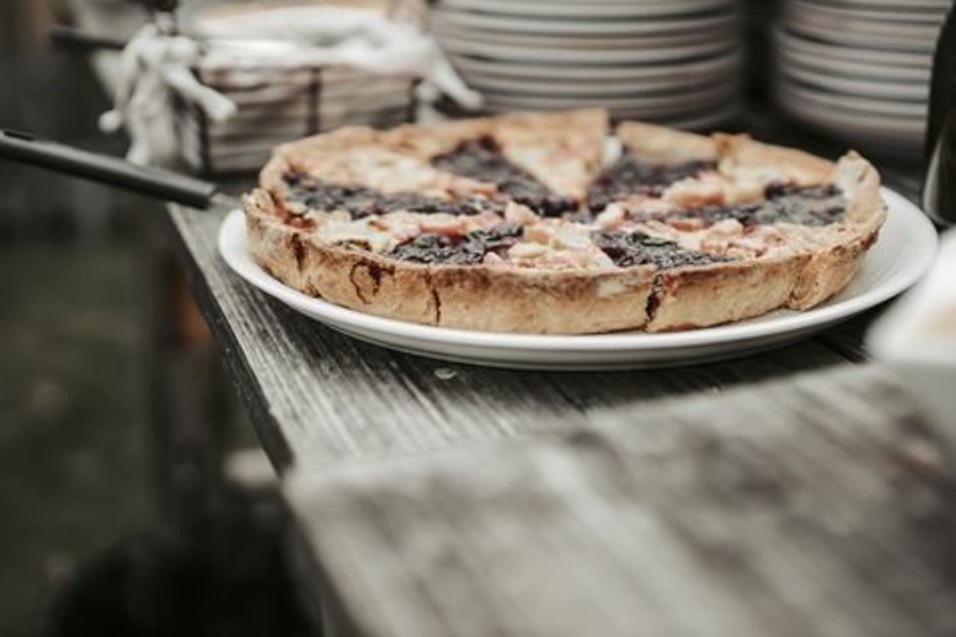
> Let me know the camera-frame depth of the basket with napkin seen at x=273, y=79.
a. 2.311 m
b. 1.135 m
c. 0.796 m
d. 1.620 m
b
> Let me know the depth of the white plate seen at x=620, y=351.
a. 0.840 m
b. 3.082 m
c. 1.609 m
a
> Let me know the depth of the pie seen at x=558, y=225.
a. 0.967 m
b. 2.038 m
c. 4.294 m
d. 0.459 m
a
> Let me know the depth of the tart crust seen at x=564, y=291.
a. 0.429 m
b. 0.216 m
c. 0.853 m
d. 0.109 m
c
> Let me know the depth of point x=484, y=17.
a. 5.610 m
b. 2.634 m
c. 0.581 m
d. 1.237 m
d
